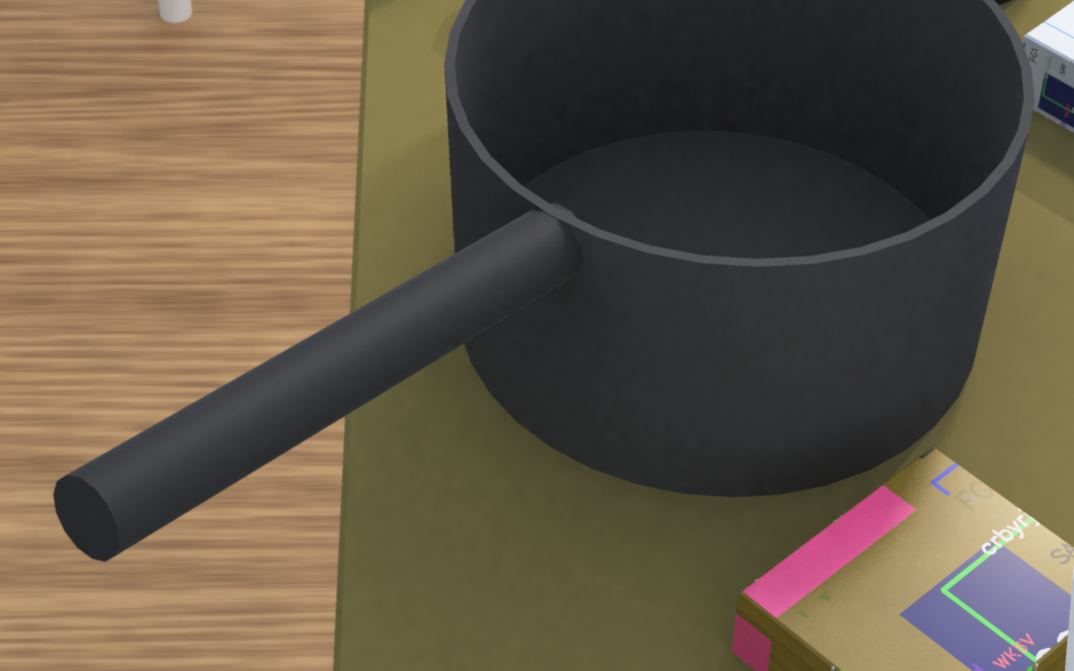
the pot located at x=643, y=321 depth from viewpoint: 0.661 metres
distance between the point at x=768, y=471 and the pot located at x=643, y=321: 0.070 metres
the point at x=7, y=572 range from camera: 1.702 metres
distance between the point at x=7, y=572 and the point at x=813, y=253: 1.052 metres
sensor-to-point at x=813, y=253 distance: 0.777 metres
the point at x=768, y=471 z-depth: 0.701 metres
